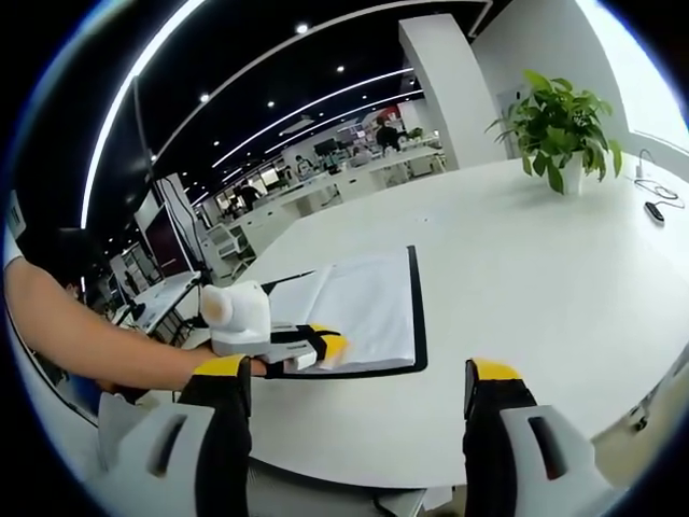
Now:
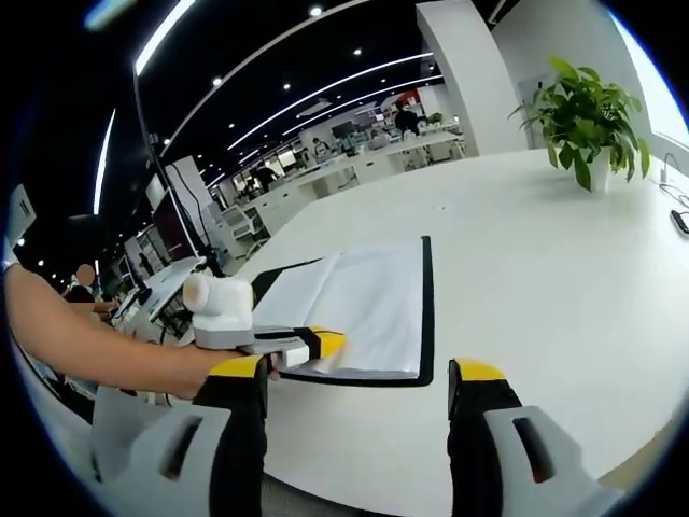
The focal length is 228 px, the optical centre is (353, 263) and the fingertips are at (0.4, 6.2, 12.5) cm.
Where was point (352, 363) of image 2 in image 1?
[352, 359]
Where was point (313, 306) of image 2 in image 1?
[311, 313]
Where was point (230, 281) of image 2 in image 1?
[250, 293]
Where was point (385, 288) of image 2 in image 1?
[378, 293]
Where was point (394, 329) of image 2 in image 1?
[389, 328]
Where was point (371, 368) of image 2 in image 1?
[370, 360]
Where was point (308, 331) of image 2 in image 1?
[310, 330]
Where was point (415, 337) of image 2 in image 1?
[408, 332]
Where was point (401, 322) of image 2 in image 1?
[394, 322]
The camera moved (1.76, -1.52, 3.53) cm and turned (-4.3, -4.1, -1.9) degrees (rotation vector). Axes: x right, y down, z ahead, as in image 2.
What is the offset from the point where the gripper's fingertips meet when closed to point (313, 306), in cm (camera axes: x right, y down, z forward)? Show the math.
In image 1: (311, 313)
Lens distortion: too large to triangulate
Depth by eye ≈ 38.4 cm
Right of the camera ≈ -6.9 cm
Down from the camera ≈ 7.5 cm
From the fingertips = (right, down, depth) − fingertips = (-6.9, 7.5, 38.4) − (0.4, 6.2, 12.5) = (-7.3, 1.3, 25.9) cm
Is that point where the fingertips would close? no
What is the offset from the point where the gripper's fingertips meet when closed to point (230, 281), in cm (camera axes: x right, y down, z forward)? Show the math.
In image 1: (250, 293)
Lens distortion: too large to triangulate
Depth by eye ≈ 19.7 cm
Right of the camera ≈ -11.9 cm
Down from the camera ≈ 1.8 cm
From the fingertips = (right, down, depth) − fingertips = (-11.9, 1.8, 19.7) − (0.4, 6.2, 12.5) = (-12.3, -4.4, 7.2) cm
Is that point where the fingertips would close? no
